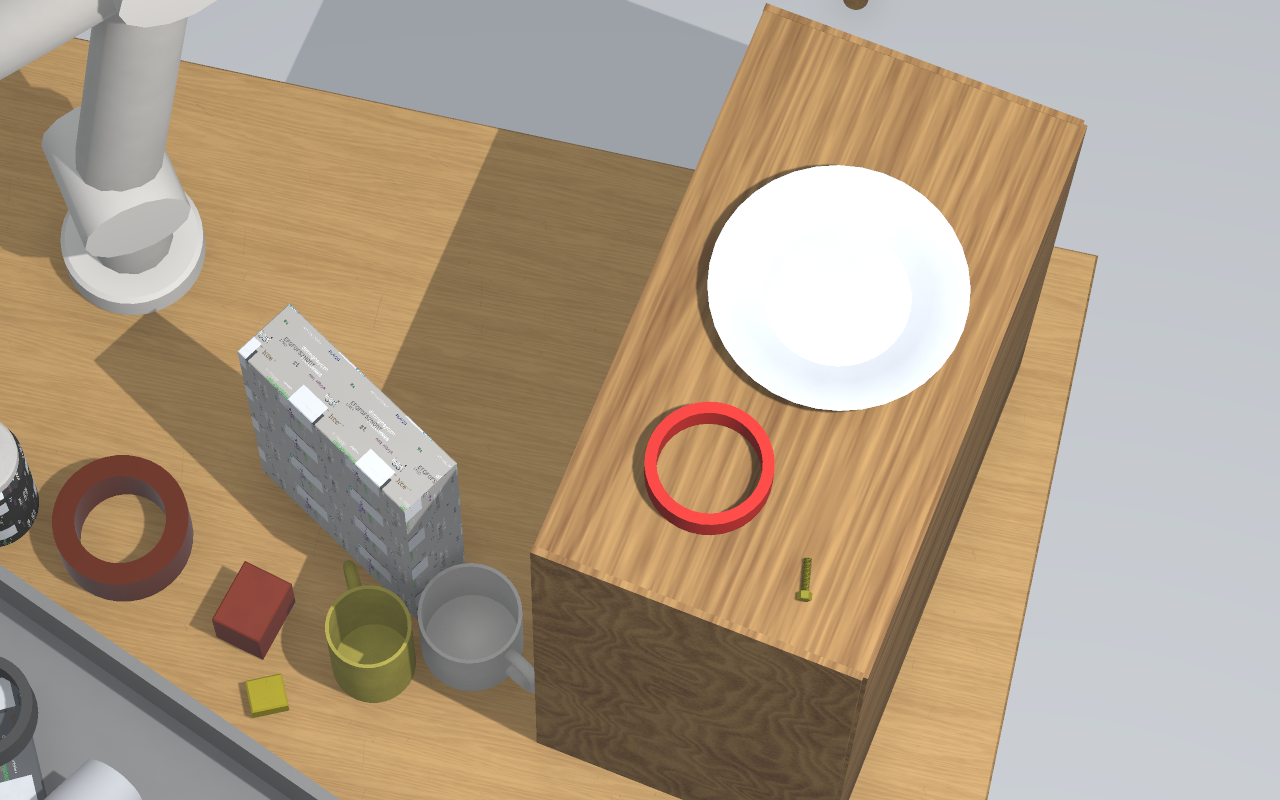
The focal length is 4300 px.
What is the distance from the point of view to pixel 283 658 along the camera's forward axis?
3.58 m

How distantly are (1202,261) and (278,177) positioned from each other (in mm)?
1270

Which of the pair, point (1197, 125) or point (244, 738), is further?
point (1197, 125)

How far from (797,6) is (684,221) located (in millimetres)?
1576

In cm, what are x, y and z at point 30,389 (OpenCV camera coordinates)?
(-51.8, -0.9, 365.9)

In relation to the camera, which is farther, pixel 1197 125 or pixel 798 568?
pixel 1197 125

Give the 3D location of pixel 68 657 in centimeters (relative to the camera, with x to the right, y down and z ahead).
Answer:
(-47.5, 21.4, 357.7)

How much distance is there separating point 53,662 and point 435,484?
437 mm

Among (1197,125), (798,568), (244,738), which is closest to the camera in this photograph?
(798,568)

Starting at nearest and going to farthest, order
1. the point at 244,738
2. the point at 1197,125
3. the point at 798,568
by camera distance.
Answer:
the point at 798,568
the point at 244,738
the point at 1197,125

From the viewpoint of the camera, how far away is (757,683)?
3.15 meters

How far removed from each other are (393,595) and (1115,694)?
118.4cm

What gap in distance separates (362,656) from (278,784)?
0.14 metres

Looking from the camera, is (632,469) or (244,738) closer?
(632,469)

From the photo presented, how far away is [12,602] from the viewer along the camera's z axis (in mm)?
3576

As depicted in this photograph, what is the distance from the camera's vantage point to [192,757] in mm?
3549

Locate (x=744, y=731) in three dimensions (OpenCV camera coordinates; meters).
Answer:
(0.080, 0.253, 3.283)

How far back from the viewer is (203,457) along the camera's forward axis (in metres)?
3.64

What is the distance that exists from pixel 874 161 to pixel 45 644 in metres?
0.87

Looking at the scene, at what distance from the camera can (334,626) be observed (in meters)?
3.52

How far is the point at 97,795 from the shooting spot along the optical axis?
135.42 inches

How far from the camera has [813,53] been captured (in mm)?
3207

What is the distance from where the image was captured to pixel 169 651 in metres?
3.58
